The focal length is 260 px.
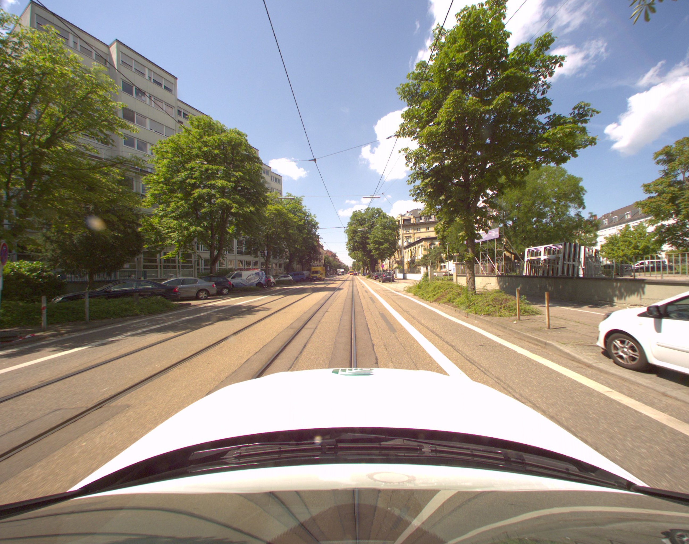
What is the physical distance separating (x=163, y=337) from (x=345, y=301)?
8.15 metres

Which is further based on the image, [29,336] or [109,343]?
[29,336]

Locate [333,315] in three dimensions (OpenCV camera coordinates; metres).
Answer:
(-0.53, 1.53, 8.79)

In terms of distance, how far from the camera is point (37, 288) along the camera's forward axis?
44.1 ft

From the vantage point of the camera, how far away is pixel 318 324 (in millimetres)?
7541

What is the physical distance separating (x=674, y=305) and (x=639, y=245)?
64.3 metres

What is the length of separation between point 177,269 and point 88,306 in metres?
20.5

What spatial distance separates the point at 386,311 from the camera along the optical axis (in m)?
9.68

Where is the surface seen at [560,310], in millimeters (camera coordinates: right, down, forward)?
(7044, 1316, 8588)

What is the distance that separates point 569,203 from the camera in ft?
96.2

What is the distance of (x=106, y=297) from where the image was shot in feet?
36.6

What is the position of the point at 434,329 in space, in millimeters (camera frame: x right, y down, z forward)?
(2217, 1514, 6697)

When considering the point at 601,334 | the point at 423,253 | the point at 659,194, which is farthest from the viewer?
the point at 423,253

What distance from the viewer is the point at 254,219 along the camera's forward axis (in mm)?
19601

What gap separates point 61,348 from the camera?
572 cm

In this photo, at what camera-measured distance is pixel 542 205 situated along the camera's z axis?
27.6m

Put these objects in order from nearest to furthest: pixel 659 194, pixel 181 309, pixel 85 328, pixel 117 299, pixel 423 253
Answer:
pixel 85 328 < pixel 117 299 < pixel 181 309 < pixel 659 194 < pixel 423 253

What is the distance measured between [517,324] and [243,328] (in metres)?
7.49

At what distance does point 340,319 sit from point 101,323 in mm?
8166

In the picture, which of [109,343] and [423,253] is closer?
[109,343]

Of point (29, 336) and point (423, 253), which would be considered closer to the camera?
point (29, 336)

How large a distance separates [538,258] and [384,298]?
28.4 feet

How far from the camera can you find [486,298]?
947 cm
